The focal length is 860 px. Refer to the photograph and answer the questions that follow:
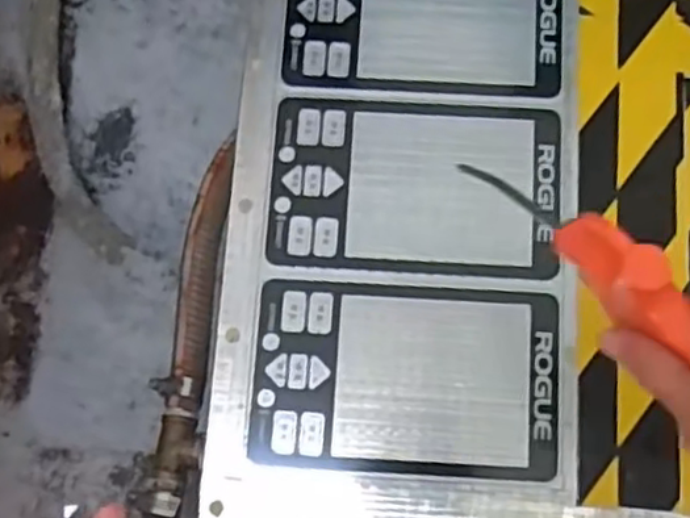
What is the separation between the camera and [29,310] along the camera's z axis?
0.766 m

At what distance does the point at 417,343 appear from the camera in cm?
54.9

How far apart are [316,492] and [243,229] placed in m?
0.173

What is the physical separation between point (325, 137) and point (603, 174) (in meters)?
0.187

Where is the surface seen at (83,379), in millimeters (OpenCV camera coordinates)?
(-224, 103, 752)

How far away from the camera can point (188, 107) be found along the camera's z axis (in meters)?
0.784

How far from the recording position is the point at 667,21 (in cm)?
57.8

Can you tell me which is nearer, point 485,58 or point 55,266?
point 485,58

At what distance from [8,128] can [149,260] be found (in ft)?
0.619

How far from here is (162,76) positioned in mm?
795

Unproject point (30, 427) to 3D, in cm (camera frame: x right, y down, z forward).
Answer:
(-26.4, 14.2, 74.4)

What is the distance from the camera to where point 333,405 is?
1.772ft

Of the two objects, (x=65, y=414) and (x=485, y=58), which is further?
(x=65, y=414)

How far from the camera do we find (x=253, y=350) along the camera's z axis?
21.66 inches

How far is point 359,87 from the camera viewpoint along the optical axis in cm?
58.3

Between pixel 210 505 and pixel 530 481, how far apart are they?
0.638 feet

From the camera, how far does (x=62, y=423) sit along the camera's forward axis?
0.745 meters

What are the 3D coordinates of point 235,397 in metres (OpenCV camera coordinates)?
(-0.068, 0.087, 0.546)

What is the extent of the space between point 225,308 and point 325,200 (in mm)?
95

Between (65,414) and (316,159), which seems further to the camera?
(65,414)

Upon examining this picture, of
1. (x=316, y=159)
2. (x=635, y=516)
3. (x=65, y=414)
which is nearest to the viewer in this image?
(x=635, y=516)

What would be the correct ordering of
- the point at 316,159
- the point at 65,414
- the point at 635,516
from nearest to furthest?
the point at 635,516 → the point at 316,159 → the point at 65,414

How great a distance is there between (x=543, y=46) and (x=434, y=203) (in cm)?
13.4
